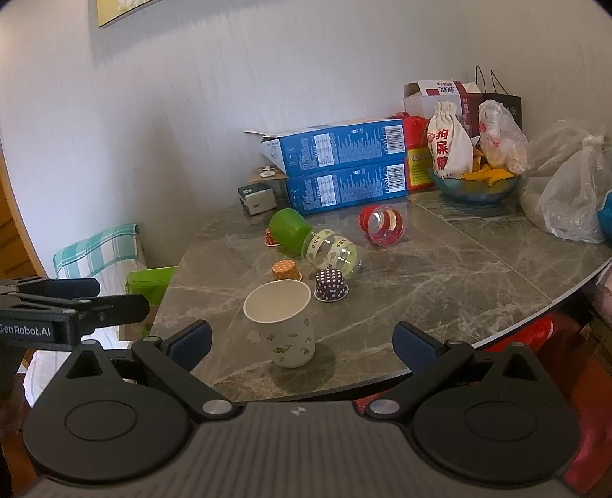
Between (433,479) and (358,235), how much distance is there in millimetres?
541

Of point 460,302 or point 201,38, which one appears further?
point 201,38

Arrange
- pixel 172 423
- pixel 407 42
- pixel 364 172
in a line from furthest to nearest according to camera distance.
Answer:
pixel 407 42
pixel 364 172
pixel 172 423

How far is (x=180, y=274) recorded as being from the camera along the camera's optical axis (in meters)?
0.574

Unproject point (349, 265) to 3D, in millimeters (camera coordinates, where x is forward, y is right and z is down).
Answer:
(419, 67, 13)

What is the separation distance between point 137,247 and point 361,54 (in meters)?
1.005

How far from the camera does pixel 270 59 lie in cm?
74.5

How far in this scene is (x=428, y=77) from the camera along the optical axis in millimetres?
806

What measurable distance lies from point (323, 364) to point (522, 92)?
1.057 meters

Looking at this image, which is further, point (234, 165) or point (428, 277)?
point (234, 165)

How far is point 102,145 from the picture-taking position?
771 mm

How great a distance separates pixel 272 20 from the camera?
67.7 centimetres

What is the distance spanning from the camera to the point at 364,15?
2.257 feet

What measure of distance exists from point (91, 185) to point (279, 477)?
1.156 m

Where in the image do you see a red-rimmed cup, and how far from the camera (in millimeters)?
(382, 224), 492 millimeters

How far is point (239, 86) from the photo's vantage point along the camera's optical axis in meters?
0.774

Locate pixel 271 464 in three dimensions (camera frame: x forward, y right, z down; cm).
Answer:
(4.0, -0.6, 3.6)

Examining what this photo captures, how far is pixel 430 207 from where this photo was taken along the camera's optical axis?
24.17 inches

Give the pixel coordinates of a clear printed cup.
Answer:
[332,252]
